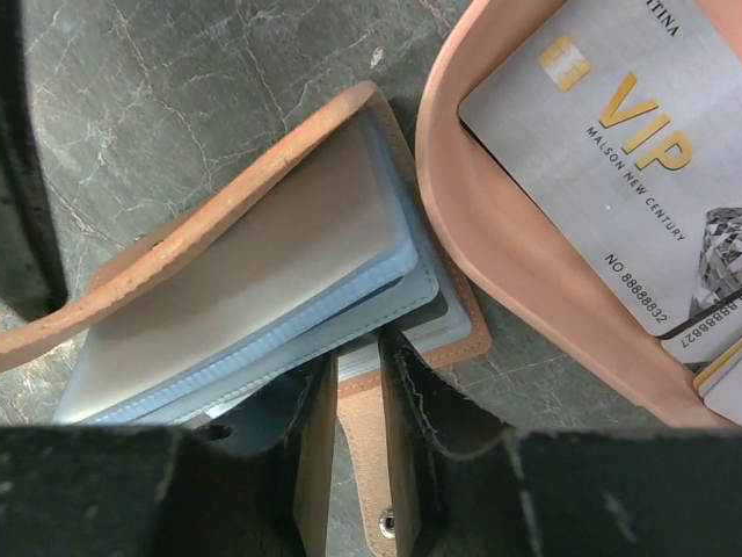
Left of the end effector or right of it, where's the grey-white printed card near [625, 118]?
Right

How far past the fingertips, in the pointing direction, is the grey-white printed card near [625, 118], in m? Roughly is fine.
Approximately 0.03 meters

